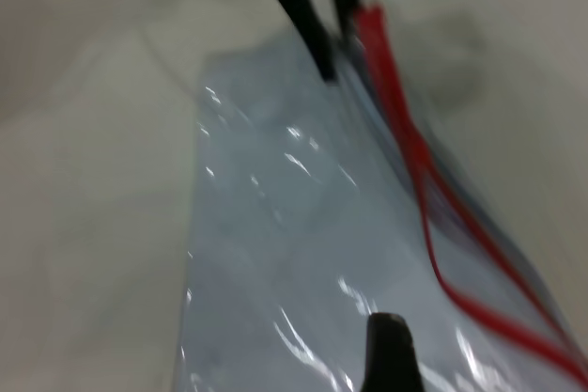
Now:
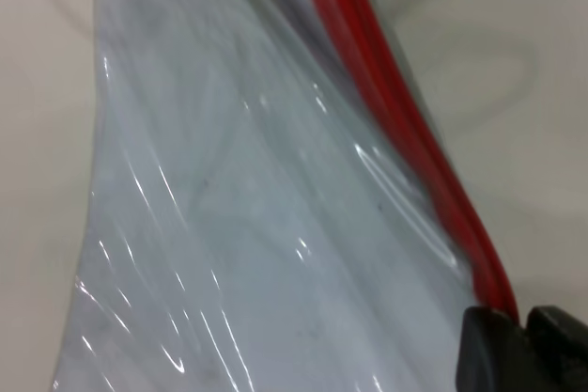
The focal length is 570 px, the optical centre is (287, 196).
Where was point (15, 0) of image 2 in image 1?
[149, 103]
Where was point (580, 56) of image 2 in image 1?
out of view
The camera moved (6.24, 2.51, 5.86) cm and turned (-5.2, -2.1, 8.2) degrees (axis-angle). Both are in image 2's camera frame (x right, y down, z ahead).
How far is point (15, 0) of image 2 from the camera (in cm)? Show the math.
Same point in image 1: (149, 103)
Lens distortion: small
Corrected for the turn = (149, 103) rotated by (5.2, 2.1, -8.2) degrees = (153, 70)
Disparity in x = 153 - 15 = 138 px
Pixels from centre = 153 - 287 = -134 px
Depth = (focal length * move right - pixels from centre * move ahead) / disparity = (570 * 6.24 - (-134) * 5.86) / 138 = (3556.8 - (-785.24)) / 138 = 4342.04 / 138 = 31.5 cm
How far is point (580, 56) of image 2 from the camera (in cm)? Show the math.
Same point in image 1: out of view, so can't triangulate
Depth ≈ 22.5 cm
